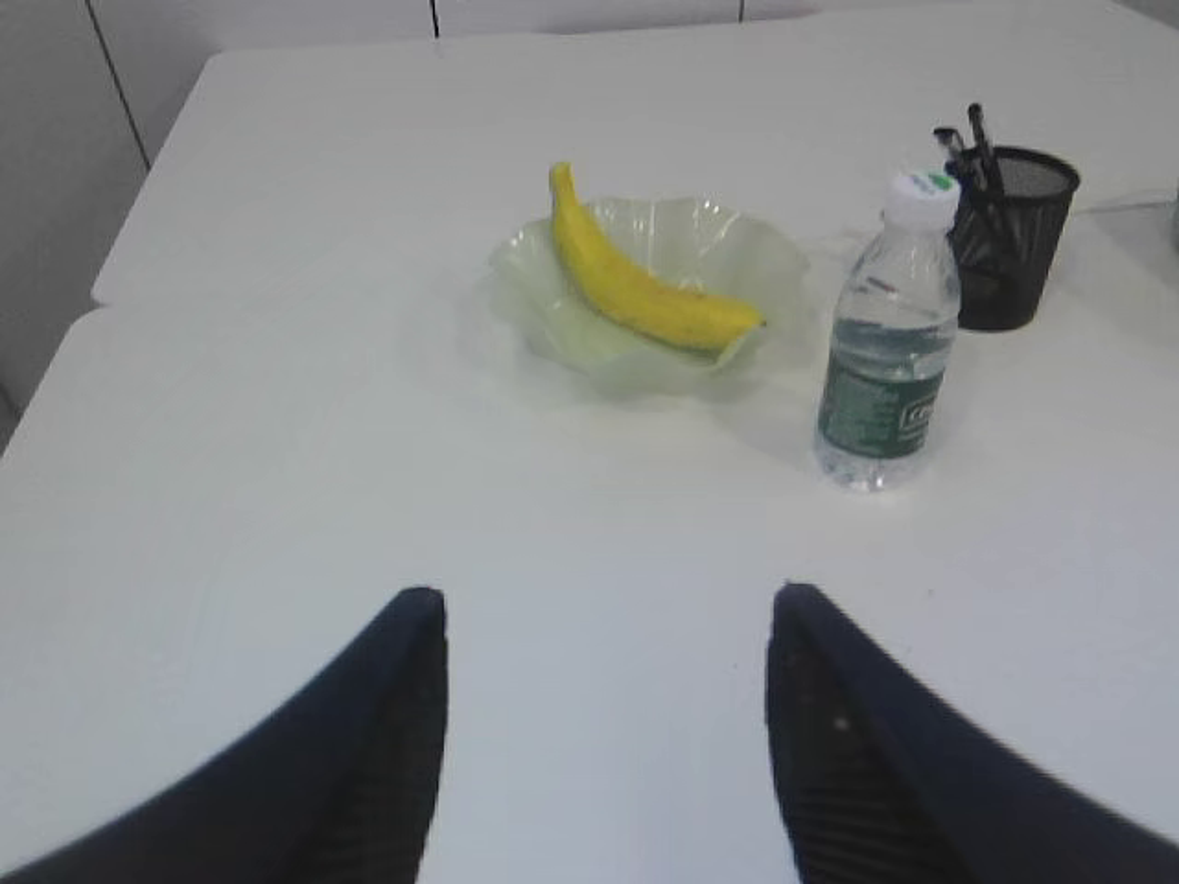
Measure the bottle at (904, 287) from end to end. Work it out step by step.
Real size: about 17.4 cm
Edge pixels: (849, 487), (936, 173)
Size in the image = sqrt((936 - 849)^2 + (487 - 173)^2) = 326 px
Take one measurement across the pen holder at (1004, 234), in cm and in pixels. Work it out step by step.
Real size: about 12.9 cm
Edge pixels: (968, 329), (1029, 149)
Size in the image = sqrt((1029 - 968)^2 + (329 - 149)^2) = 190 px
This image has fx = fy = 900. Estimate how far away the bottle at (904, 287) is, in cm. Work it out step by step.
Distance = focal length * real size / size in the image = 900 * 17.4 / 326 = 48.0 cm
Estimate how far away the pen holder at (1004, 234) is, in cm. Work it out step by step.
Distance = focal length * real size / size in the image = 900 * 12.9 / 190 = 61.1 cm
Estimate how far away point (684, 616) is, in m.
0.449
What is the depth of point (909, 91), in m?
0.987
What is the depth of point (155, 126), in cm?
118.1
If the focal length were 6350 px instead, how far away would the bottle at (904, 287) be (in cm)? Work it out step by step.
Distance = focal length * real size / size in the image = 6350 * 17.4 / 326 = 338.9 cm
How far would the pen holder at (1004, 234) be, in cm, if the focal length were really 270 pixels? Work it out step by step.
Distance = focal length * real size / size in the image = 270 * 12.9 / 190 = 18.3 cm
